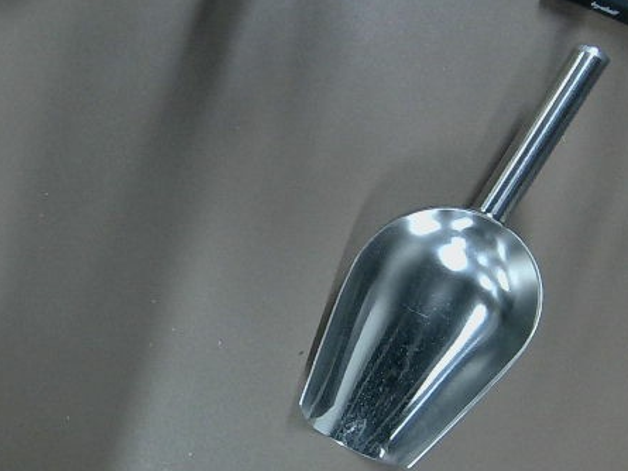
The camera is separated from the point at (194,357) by 14.1 inches.
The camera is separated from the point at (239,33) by 14.1 inches.
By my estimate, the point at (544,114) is 12.8 inches from the camera.
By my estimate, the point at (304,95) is 14.3 inches from the camera.
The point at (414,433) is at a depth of 13.8 inches.
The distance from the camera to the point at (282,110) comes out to 14.3 inches.
